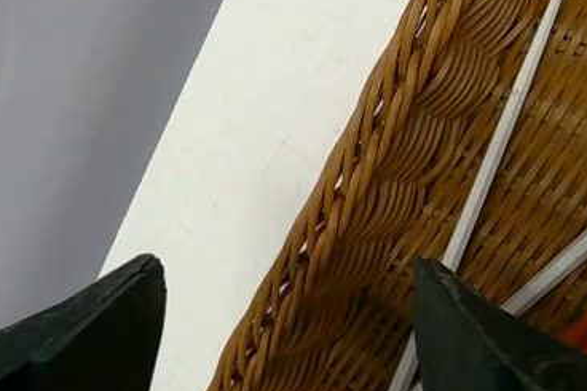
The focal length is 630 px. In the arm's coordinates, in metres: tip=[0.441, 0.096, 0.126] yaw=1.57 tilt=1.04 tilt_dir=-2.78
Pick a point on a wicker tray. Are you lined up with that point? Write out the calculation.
Wicker tray: at (353, 211)
Where the gripper would land if lowered vertically: (442, 257)
Gap right in the picture ≈ -0.012 m
Gap up in the picture ≈ 0.017 m
Picture right, in the arm's axes = (cos(yaw), sin(yaw)) = (cos(1.57), sin(1.57)) = (0.001, 1.000)
Picture up, in the arm's axes = (-sin(yaw), cos(yaw)) = (-1.000, 0.001)
Move = gap right × picture right + gap up × picture up = -0.012 × (0.001, 1.000) + 0.017 × (-1.000, 0.001) = (-0.017, -0.012) m
Goal = tip + move = (0.441, 0.096) + (-0.017, -0.012) = (0.424, 0.084) m
Distance to move = √((-0.017)² + (-0.012)²) = 0.021 m
Lined up (within 0.02 m)? 0.021 ≥ 0.02, so no
